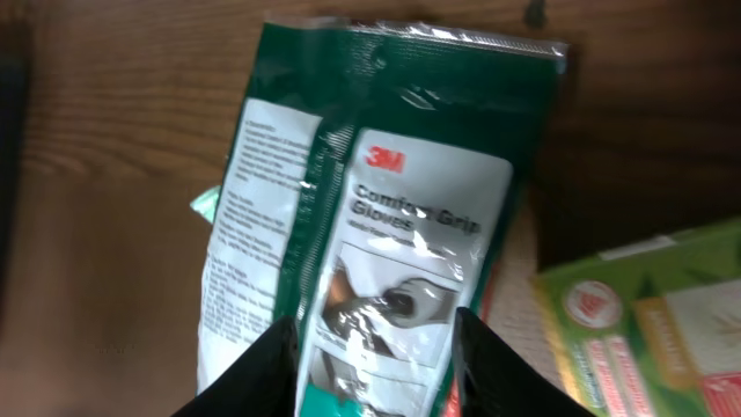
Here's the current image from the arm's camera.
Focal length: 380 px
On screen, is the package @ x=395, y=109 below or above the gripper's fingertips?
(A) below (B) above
B
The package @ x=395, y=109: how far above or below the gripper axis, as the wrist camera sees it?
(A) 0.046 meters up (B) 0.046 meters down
A
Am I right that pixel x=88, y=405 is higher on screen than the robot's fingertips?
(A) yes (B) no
B
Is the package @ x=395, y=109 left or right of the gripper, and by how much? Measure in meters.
0.010 meters right
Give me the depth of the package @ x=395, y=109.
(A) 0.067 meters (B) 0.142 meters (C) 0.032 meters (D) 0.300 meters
B
